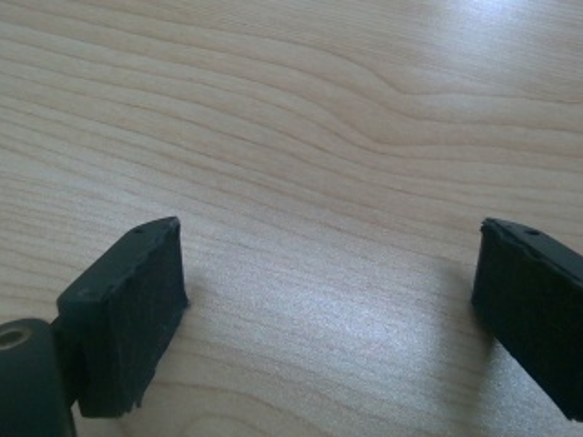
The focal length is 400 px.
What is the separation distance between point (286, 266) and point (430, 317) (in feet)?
0.130

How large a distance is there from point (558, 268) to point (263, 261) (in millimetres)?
68

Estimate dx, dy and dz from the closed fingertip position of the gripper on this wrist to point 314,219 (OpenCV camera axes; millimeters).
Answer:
(-3, -6, 3)

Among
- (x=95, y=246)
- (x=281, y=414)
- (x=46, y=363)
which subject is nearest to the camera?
(x=46, y=363)

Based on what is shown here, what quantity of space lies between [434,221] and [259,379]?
6.5 cm

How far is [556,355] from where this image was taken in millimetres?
66

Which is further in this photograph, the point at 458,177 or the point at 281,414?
the point at 458,177

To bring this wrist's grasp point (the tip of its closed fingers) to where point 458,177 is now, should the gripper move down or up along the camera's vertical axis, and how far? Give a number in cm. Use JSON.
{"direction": "up", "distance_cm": 1.9}

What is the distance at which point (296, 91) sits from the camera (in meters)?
0.141

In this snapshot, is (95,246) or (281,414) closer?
(281,414)

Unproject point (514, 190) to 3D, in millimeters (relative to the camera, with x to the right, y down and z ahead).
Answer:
(68, -9, 120)

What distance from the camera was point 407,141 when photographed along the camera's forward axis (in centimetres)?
12.9

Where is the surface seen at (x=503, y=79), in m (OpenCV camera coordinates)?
(0.077, -0.051, 0.143)

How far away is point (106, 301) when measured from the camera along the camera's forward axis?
0.061 metres

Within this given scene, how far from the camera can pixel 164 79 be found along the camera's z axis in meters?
0.144

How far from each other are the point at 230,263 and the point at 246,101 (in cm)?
6.1

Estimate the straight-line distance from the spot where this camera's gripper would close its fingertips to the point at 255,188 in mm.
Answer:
27

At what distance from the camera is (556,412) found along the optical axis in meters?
0.090

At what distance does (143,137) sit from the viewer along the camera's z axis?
13.1cm

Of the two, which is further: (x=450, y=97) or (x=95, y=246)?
(x=450, y=97)

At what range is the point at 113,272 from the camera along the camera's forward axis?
0.068 meters

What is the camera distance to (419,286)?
0.345 feet

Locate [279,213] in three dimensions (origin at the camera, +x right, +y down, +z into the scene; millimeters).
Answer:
(-3, -1, 116)

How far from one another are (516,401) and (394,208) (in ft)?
0.186

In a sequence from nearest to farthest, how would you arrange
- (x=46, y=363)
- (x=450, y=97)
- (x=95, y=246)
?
(x=46, y=363)
(x=95, y=246)
(x=450, y=97)

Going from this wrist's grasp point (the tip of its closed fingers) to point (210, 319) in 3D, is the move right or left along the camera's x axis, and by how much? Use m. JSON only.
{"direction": "left", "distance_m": 0.030}

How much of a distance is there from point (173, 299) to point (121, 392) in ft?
0.085
